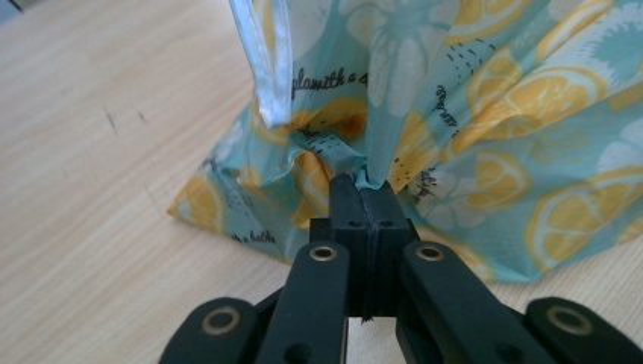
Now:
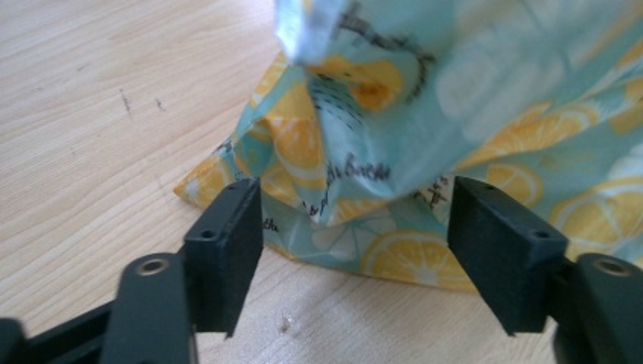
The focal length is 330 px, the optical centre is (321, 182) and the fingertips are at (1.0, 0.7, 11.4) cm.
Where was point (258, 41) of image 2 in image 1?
[231, 44]
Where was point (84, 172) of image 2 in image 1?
[77, 190]
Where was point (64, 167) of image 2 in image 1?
[58, 188]
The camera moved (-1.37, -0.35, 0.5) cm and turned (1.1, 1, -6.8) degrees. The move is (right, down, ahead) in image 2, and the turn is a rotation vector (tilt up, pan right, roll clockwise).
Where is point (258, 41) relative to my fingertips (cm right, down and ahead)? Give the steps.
Match in image 1: (231, 44)
Lens distortion: small
With the camera's turn undone = (231, 44) rotated by (-1.1, -1, 6.8) degrees = (242, 41)
Shift in x = 242 - 258 = -16 px
Pixels from centre = 242 - 321 = -79 px
Depth = (focal length * move right - pixels from centre * move ahead) / shift = (330 * (-1.37) - (-79) * 0.5) / (-16) = (-452.1 - (-39.5)) / (-16) = -412.6 / (-16) = 25.8 cm
Right of the camera = (x - centre x) * depth / focal length = (258 - 321) * 25.8 / 330 = -4.9 cm
Down from the camera = (y - centre y) * depth / focal length = (41 - 182) * 25.8 / 330 = -11.0 cm
Offset = (right, down, depth) - fingertips = (-4.9, -11.0, 25.8) - (1.0, 0.7, 11.4) = (-5.9, -11.7, 14.4) cm
Would closing now pinch that exact spot? no
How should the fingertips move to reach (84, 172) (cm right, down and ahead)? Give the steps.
Match in image 1: (77, 190)
Lens distortion: small
With the camera's turn undone = (77, 190) rotated by (-1.1, -1, 6.8) degrees = (68, 167)
Shift in x = 68 - 84 = -16 px
Pixels from centre = 68 - 321 = -253 px
Depth = (focal length * move right - pixels from centre * move ahead) / shift = (330 * (-1.37) - (-253) * 0.5) / (-16) = (-452.1 - (-126.5)) / (-16) = -325.6 / (-16) = 20.4 cm
Right of the camera ≈ -14.8 cm
Down from the camera ≈ -0.6 cm
Offset = (right, down, depth) - fingertips = (-14.8, -0.6, 20.4) - (1.0, 0.7, 11.4) = (-15.8, -1.3, 9.0) cm
Would closing now pinch that exact spot? no
